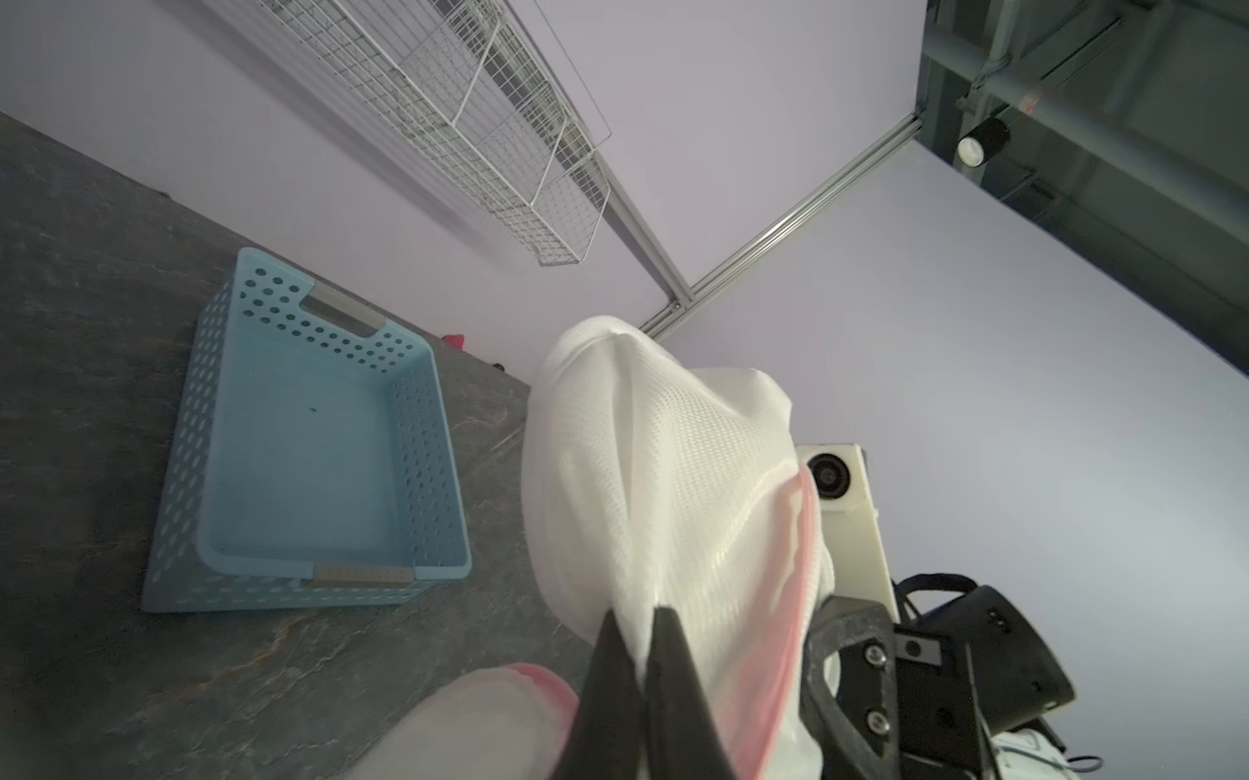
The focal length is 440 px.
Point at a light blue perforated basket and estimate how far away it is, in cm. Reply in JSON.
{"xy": [309, 499], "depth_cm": 40.5}
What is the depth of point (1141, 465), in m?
0.60
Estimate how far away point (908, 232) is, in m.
0.83
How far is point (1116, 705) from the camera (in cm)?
55.0
